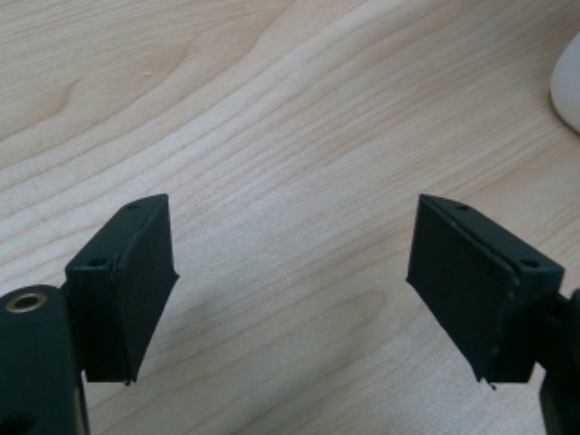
- Is point 182,29 further back in the scene than point 336,263?
Options: No | Yes
- Yes
- Is point 372,376 further back in the scene than point 412,131?
Options: Yes | No
- No
- Is point 457,178 further back in the scene than point 15,187?
Options: Yes | No
- Yes
- distance from point 15,187 to point 457,178?
Options: 155 mm | 321 mm
- 155 mm
- What is the Euclidean distance between point 372,376 and point 182,29?
Options: 109 mm | 158 mm
- 158 mm
